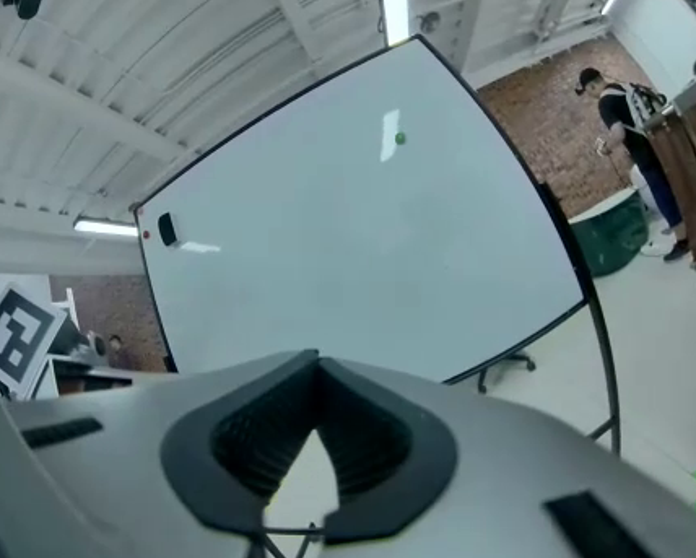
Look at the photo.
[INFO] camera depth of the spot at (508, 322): 574 mm.
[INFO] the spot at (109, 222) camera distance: 1752 mm.
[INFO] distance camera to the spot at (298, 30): 1082 mm.
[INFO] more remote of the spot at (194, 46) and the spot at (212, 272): The spot at (194, 46).
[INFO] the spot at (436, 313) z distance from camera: 594 mm.
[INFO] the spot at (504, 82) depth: 2305 mm.
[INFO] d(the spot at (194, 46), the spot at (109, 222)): 1896 mm.
